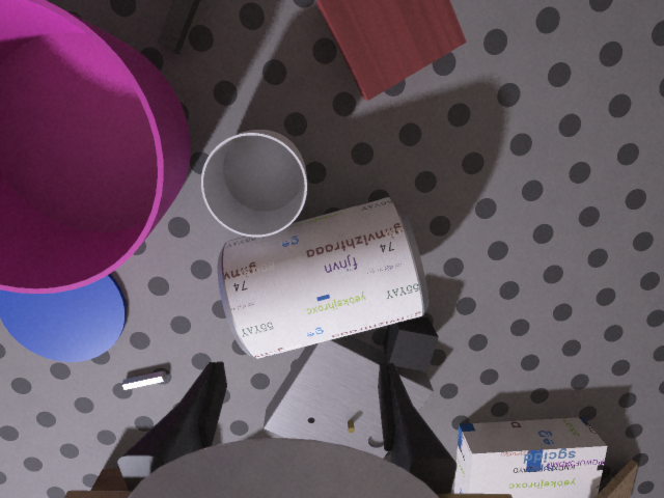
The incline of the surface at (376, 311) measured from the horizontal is 22°.
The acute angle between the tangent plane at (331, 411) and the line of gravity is 90°.
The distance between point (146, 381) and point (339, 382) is 14 centimetres.
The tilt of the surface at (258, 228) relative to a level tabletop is 89°.
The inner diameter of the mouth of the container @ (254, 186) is 5 centimetres.
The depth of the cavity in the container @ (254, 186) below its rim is 5 centimetres.
